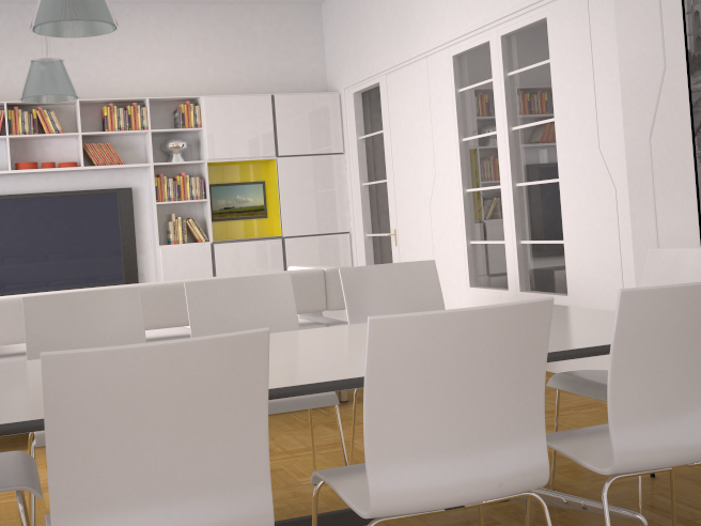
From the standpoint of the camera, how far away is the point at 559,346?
112 inches

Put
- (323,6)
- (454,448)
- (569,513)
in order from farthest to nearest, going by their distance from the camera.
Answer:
(323,6) → (569,513) → (454,448)

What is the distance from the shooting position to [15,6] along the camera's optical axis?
9.07 metres

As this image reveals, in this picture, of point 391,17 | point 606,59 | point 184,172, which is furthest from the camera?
point 184,172

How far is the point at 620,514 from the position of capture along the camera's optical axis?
10.6 feet

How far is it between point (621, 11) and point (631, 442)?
11.3ft

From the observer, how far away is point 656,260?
3869 mm

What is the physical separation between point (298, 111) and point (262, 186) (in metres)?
0.87

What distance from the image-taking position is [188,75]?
31.8 feet

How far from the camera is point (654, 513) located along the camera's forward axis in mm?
3534

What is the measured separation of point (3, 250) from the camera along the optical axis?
8921 mm

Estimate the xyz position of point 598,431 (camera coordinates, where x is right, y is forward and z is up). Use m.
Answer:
(0.72, 2.81, -0.49)

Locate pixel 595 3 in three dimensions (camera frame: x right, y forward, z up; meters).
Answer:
(1.48, 5.72, 1.57)

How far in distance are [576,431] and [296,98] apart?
731cm

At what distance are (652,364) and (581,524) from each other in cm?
124

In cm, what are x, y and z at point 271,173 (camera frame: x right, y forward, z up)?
(-82, 983, 93)

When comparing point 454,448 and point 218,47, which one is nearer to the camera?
point 454,448

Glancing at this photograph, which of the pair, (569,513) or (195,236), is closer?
(569,513)

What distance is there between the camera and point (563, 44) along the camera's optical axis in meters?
6.07

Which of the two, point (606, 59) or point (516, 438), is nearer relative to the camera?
point (516, 438)

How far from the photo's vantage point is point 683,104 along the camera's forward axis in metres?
4.87

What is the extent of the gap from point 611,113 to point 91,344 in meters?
3.42

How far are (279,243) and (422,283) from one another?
5.40 metres
